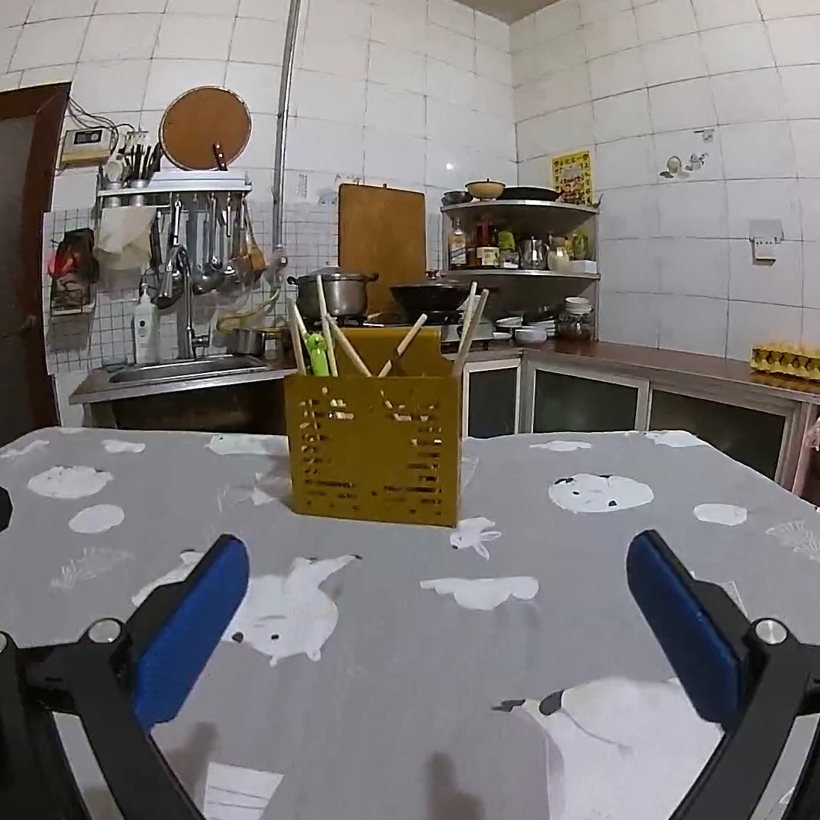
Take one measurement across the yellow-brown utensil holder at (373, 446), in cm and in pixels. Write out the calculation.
Physical size ≈ 15.3 cm
Opposite edges: (289, 450), (460, 450)
Apparent size = 460 − 289 = 171 px
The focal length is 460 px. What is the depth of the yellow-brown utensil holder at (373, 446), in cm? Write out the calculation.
Depth = focal length × physical size / apparent size = 460 × 15.3 / 171 = 41.2 cm
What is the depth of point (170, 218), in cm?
137.9
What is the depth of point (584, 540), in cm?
35.9
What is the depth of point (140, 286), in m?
1.41
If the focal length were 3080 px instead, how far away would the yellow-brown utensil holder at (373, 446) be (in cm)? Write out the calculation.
Depth = focal length × physical size / apparent size = 3080 × 15.3 / 171 = 275.6 cm
